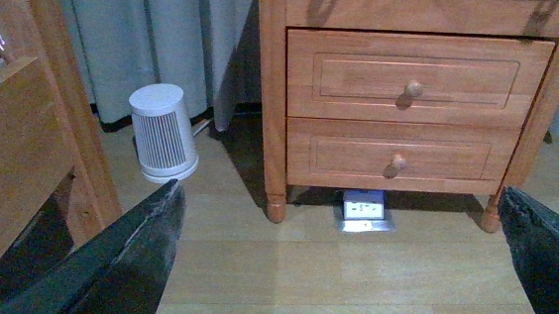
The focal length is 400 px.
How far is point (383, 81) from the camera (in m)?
0.603
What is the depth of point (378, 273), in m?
0.697
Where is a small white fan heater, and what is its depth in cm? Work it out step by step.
Position in the image: (166, 151)
Edges: (136, 139), (191, 126)
Size in pixels = sqrt((191 - 136)^2 + (139 - 126)^2) = 57 px
Actual size ≈ 11.8 cm
Depth = focal length * actual size / size in pixels = 400 * 11.8 / 57 = 82.8 cm
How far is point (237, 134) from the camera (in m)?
1.057
